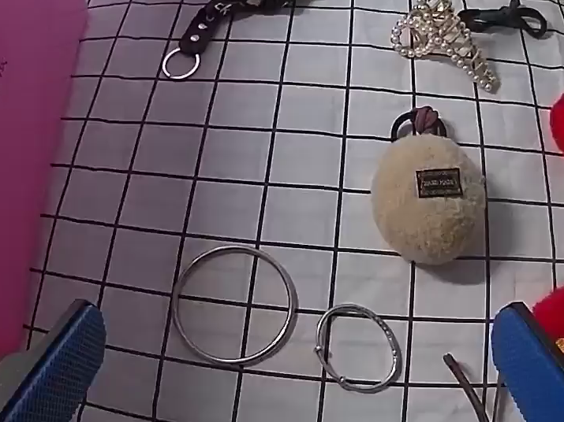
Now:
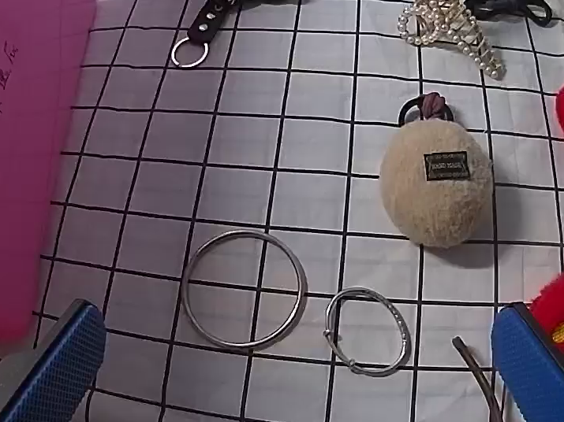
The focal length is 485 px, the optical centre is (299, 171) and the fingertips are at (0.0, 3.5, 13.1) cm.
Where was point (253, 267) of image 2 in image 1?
[244, 282]
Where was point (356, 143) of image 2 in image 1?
[347, 158]
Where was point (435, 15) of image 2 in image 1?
[429, 27]
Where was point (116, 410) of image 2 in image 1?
out of view
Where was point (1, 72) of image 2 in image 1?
out of view
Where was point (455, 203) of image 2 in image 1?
[447, 220]
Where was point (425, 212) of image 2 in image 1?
[417, 229]
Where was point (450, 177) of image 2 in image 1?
[442, 194]
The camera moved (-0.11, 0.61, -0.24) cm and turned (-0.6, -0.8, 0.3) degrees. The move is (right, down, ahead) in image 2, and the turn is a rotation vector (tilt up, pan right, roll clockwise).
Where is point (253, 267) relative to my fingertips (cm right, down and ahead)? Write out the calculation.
Match in image 1: (244, 282)
Lens distortion: too large to triangulate
Depth ≈ 28.4 cm
Right of the camera = (x - centre x) * depth / focal length = (253 - 299) * 28.4 / 485 = -2.7 cm
Down from the camera = (y - centre y) * depth / focal length = (267 - 171) * 28.4 / 485 = 5.6 cm
From the fingertips = (right, down, depth) - fingertips = (-2.7, 5.6, 28.4) - (0.0, 3.5, 13.1) = (-2.7, 2.1, 15.3) cm
Between the fingers? no
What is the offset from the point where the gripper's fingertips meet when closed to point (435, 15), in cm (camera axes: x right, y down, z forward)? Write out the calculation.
Match in image 1: (429, 27)
Lens distortion: too large to triangulate
Depth ≈ 31.4 cm
Right of the camera ≈ 9.4 cm
Down from the camera ≈ -10.8 cm
From the fingertips = (right, down, depth) - fingertips = (9.4, -10.8, 31.4) - (0.0, 3.5, 13.1) = (9.4, -14.3, 18.3) cm
Between the fingers? no
